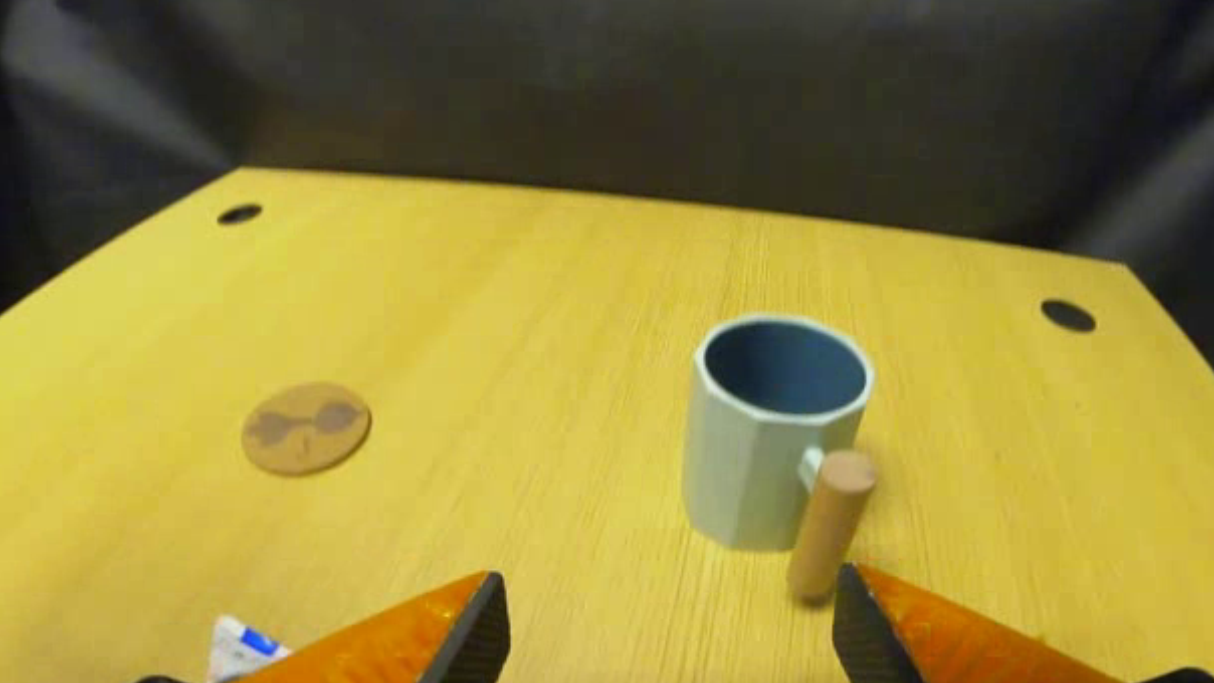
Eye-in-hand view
| breadth of the cup at (770, 428) | 0.070m |
| larger camera distance the cup at (770, 428) or the worktop at (513, 368) | The worktop |
| the worktop at (513, 368)–the cup at (770, 428) distance | 0.223m |
